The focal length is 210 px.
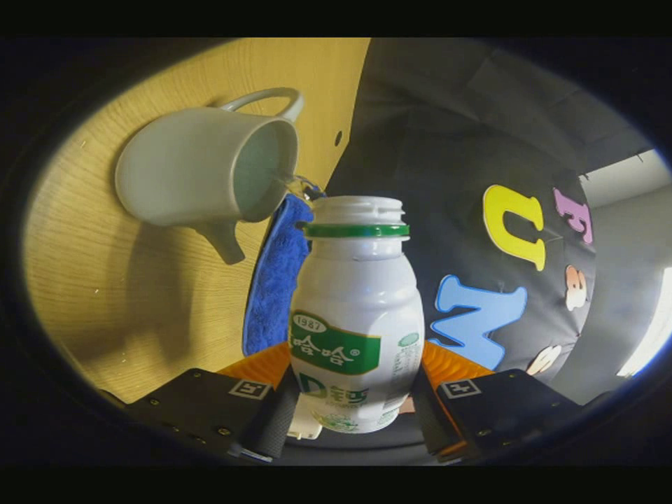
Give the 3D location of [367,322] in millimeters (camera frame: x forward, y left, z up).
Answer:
(70, -11, -28)

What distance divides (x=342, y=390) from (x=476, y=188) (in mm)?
682

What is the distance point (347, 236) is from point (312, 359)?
0.194ft

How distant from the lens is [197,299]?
0.515ft

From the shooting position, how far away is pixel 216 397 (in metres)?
0.050

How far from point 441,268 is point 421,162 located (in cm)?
36.6

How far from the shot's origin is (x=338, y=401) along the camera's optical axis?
0.078 m

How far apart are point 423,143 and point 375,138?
0.154 m

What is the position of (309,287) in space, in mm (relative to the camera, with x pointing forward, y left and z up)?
(81, 10, -15)

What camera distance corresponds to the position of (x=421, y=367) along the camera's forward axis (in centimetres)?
8.8

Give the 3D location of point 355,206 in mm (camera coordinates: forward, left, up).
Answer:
(78, -7, 20)

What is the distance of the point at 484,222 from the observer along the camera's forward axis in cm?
51.7

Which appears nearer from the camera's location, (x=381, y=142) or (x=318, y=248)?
(x=318, y=248)

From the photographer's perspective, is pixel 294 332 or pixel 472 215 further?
pixel 472 215

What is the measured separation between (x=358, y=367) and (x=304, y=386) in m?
0.041

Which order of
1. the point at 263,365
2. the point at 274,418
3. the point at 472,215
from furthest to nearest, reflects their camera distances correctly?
the point at 472,215 → the point at 263,365 → the point at 274,418

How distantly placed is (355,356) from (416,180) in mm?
608

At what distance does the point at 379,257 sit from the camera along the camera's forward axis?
77mm

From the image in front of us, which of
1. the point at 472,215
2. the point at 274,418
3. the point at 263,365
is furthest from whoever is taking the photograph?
the point at 472,215

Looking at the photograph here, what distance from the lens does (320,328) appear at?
74 millimetres

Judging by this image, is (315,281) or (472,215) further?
(472,215)

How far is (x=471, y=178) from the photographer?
51.5cm

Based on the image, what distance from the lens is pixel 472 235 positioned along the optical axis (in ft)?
1.720
